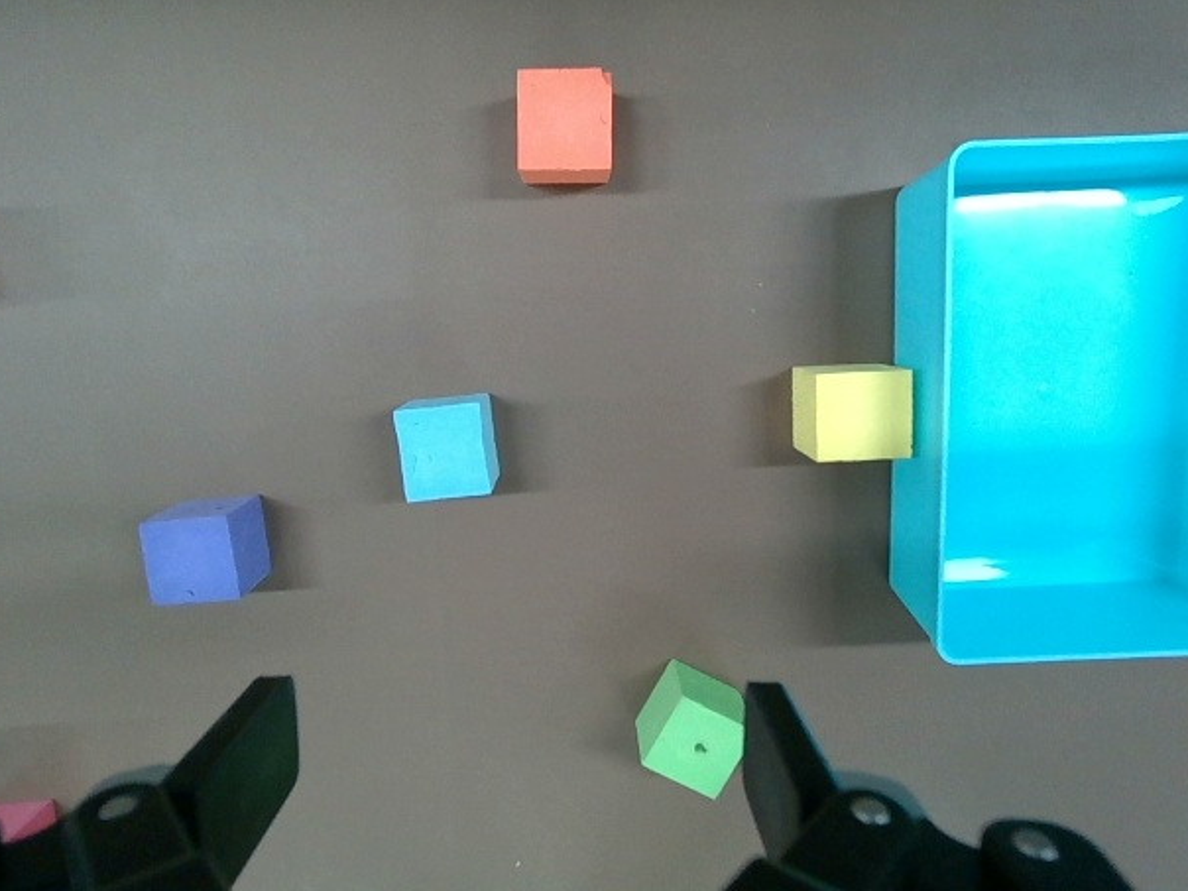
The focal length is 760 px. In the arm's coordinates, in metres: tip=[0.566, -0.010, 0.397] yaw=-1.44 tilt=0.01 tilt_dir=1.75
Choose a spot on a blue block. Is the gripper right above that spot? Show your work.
Blue block: pixel (207, 555)
Going straight down, the gripper lands at: (565, 439)
Gap right in the picture ≈ -0.242 m
Gap up in the picture ≈ -0.067 m
Picture right, in the arm's axes = (cos(yaw), sin(yaw)) = (cos(-1.44), sin(-1.44)) = (0.130, -0.991)
Picture up, in the arm's axes = (-sin(yaw), cos(yaw)) = (0.991, 0.130)
Move = gap right × picture right + gap up × picture up = -0.242 × (0.130, -0.991) + (-0.067) × (0.991, 0.130) = (-0.098, 0.231) m
Goal = tip + move = (0.566, -0.010) + (-0.098, 0.231) = (0.468, 0.221) m
Length of the move = √((-0.098)² + 0.231²) = 0.251 m
Lined up (within 0.02 m)? 0.251 ≥ 0.02, so no
